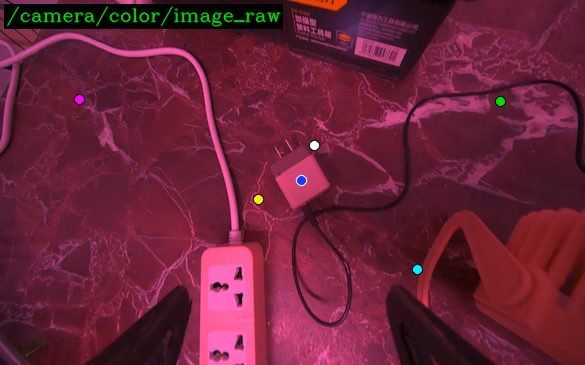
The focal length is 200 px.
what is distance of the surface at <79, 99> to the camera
approximately 288 mm
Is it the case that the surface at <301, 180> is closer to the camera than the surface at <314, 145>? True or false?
true
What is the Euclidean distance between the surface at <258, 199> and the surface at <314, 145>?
approximately 79 mm
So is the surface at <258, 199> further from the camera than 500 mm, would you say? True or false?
false
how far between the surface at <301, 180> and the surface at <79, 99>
approximately 337 mm
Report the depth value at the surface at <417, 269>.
approximately 182 mm
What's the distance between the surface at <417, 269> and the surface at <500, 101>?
approximately 167 mm
